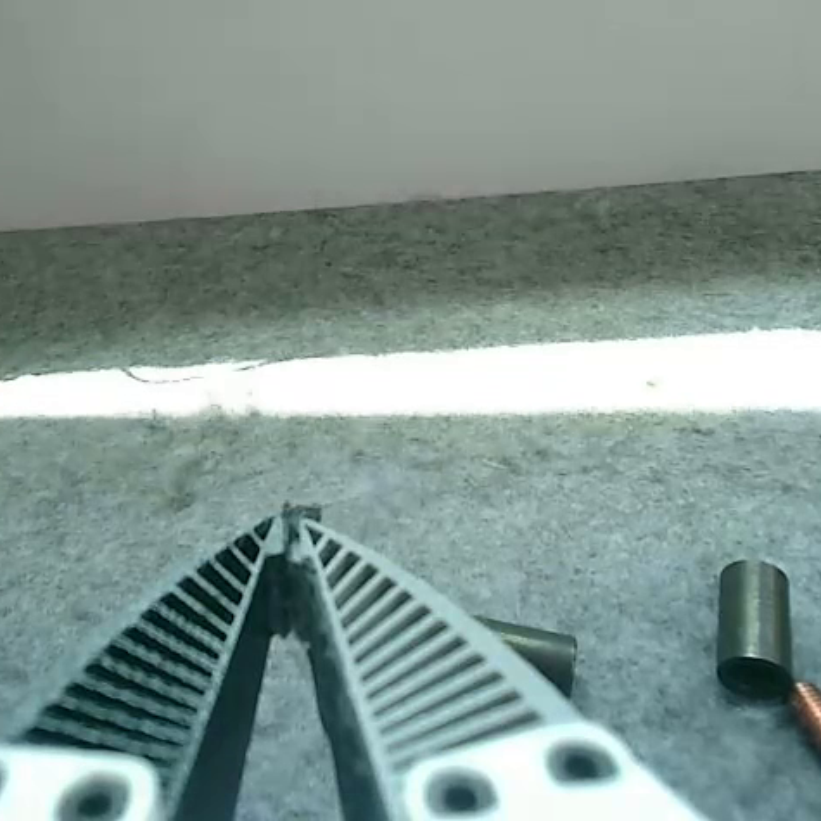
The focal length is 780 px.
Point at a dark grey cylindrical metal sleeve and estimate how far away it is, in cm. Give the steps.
Location: (756, 630)
Opposite edges: (755, 560), (755, 697)
Size in pixels = 697 - 560 = 137 px
Real size ≈ 3.7 cm
Distance = focal length · real size / size in pixels = 780 · 3.7 / 137 = 21.1 cm
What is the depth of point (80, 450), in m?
0.307
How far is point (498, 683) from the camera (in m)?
0.088
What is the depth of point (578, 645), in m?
0.224
